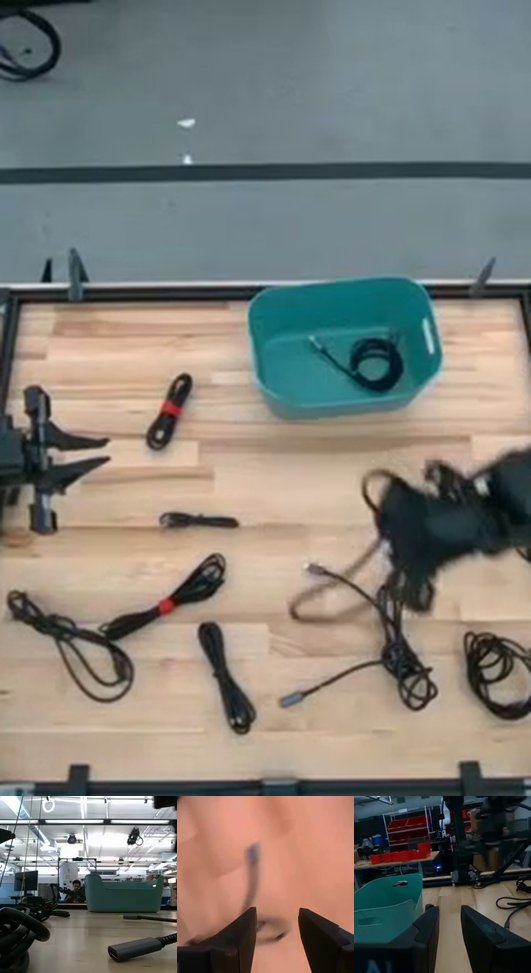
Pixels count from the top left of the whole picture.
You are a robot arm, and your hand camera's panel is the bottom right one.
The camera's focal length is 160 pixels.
With respect to the gripper tips, the lateral displacement of the teal bin located at (380, 909) is 4.8 inches left.
The approach depth from the fingertips to the teal bin located at (380, 909) is about 7.0 inches.
